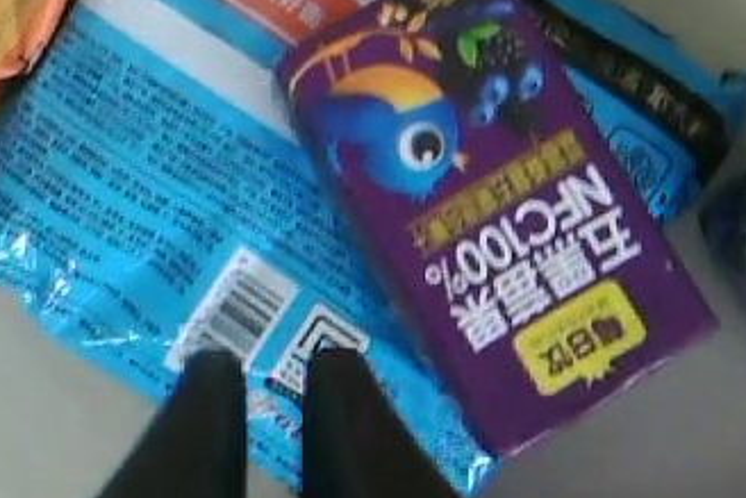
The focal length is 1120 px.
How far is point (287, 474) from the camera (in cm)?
24.9
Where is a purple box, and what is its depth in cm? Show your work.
Location: (492, 189)
Edge pixels: (372, 268), (599, 134)
Span in pixels = sqrt((599 - 372)**2 + (268 - 134)**2) = 264 px
Actual span ~ 5.0 cm
Depth = focal length * actual span / span in pixels = 1120 * 5.0 / 264 = 21.2 cm
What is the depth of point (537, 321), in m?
0.211
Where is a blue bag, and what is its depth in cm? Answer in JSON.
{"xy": [146, 221], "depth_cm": 24.9}
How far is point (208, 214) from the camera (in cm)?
24.7
